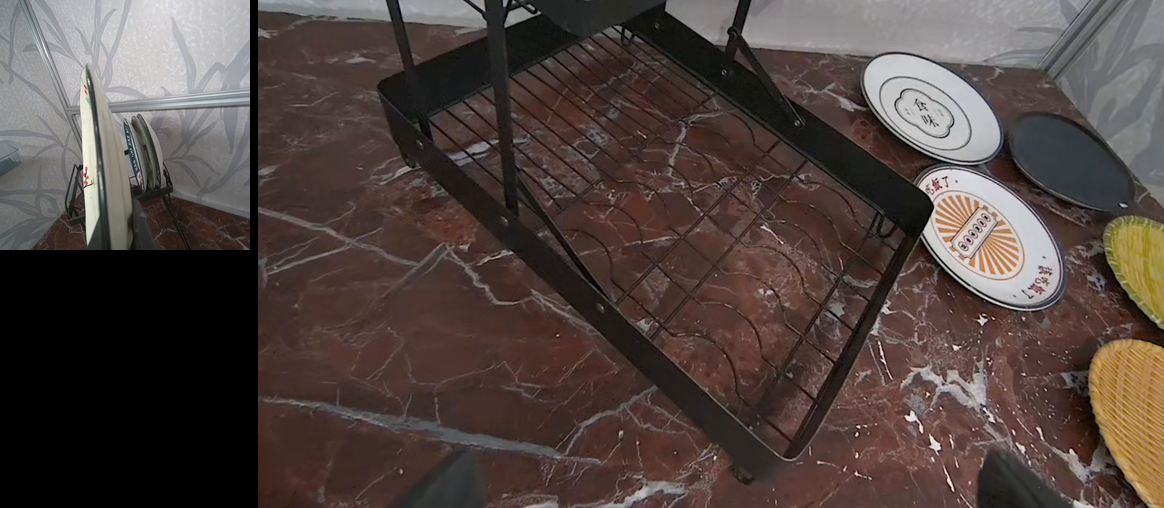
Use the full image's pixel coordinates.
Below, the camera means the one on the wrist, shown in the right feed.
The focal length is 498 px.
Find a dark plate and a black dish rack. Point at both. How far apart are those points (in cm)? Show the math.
Dark plate: pixel (1067, 161), depth: about 67.9 cm
Black dish rack: pixel (853, 165), depth: about 50.5 cm
Offset across the image: about 33.4 cm
Depth offset = 67.9 - 50.5 = 17.4 cm
Straight-line distance = sqrt(offset across the image^2 + depth offset^2) = sqrt(33.4^2 + 17.4^2) = 37.7 cm
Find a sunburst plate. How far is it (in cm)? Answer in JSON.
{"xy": [987, 238], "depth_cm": 55.2}
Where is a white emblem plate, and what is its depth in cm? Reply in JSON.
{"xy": [930, 117], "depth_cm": 67.0}
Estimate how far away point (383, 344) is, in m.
0.341
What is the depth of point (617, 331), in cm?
33.6
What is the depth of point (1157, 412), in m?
0.466
